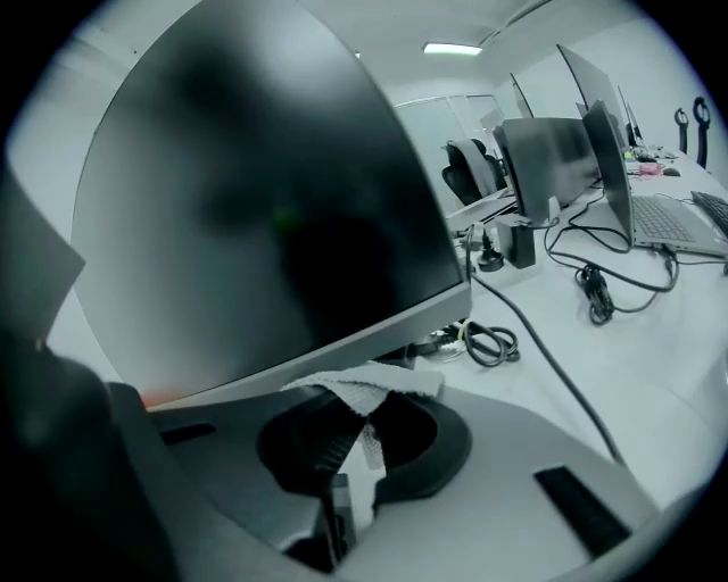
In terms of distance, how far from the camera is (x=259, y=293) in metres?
0.075

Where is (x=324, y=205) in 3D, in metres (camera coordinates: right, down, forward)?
(-0.017, -0.035, 0.065)

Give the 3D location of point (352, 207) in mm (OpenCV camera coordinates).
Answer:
(-6, -33, 65)

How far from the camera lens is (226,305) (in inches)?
3.02

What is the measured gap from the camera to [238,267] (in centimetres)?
7.1

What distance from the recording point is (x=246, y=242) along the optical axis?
68 millimetres

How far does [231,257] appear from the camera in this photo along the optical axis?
0.228 ft

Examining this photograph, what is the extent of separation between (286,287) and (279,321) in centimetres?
1.9

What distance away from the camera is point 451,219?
657 millimetres

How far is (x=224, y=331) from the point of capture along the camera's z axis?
0.082 metres

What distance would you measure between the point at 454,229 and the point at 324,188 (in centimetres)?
56.8

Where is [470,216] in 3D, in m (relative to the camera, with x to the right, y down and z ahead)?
(0.377, -0.271, 0.550)

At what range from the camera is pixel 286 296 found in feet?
0.248

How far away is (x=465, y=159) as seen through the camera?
2.772ft
